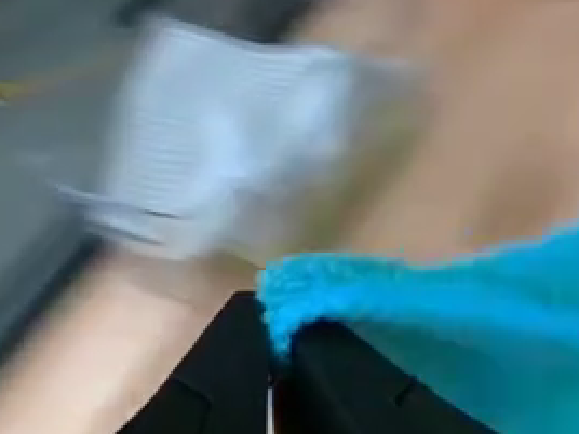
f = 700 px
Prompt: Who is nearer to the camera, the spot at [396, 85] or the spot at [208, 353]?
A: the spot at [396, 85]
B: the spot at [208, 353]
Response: B: the spot at [208, 353]

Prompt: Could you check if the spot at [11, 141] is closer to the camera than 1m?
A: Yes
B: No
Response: B: No

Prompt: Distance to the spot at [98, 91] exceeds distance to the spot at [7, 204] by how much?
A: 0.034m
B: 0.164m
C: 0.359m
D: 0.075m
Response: C: 0.359m

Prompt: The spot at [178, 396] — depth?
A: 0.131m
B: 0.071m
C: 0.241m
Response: B: 0.071m

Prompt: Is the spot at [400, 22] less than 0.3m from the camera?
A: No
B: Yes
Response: A: No

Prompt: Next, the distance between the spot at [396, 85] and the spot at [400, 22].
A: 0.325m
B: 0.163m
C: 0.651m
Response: B: 0.163m

